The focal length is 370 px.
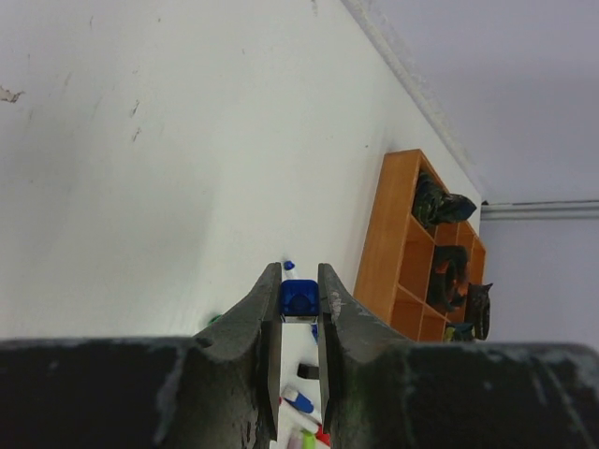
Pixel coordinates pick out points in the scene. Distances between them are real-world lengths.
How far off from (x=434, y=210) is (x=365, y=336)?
388 millimetres

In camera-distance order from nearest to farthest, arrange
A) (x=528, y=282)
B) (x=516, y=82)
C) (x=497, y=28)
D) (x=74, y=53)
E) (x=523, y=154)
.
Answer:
(x=74, y=53) → (x=497, y=28) → (x=516, y=82) → (x=523, y=154) → (x=528, y=282)

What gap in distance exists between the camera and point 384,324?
0.087 metres

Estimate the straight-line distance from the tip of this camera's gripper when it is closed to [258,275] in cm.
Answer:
16.0

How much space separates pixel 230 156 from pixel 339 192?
0.486 ft

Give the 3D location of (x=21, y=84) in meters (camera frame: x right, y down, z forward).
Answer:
(-0.141, -0.069, 0.180)

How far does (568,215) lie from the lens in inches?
30.38

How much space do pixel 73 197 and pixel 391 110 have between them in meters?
0.406

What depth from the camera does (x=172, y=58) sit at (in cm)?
24.3

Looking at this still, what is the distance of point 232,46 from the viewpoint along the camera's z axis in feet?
0.929

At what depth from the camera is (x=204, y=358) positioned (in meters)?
0.040

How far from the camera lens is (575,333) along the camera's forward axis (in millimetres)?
716

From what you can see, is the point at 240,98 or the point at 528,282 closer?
the point at 240,98

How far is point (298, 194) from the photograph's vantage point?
342 mm

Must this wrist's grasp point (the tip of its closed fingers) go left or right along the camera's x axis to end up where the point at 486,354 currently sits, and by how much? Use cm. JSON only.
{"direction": "right", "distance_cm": 1.9}

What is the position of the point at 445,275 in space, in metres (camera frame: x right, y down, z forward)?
(0.179, 0.066, 0.465)

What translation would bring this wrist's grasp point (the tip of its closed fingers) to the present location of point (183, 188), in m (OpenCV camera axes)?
(-0.081, -0.043, 0.101)

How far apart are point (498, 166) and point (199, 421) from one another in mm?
772

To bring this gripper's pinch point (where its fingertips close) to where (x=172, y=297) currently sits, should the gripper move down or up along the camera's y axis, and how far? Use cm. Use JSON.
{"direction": "down", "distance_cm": 3.0}

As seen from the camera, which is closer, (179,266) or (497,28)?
(179,266)

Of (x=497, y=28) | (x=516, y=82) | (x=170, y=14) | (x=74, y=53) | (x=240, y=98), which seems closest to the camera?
(x=74, y=53)

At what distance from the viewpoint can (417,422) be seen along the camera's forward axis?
0.030 meters

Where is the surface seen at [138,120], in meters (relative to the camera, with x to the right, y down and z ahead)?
(-0.104, -0.065, 0.226)

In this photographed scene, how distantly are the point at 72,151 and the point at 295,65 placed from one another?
214 mm

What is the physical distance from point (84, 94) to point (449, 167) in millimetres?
609

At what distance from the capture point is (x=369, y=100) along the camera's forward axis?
0.447m

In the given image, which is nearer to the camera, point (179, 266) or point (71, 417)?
point (71, 417)
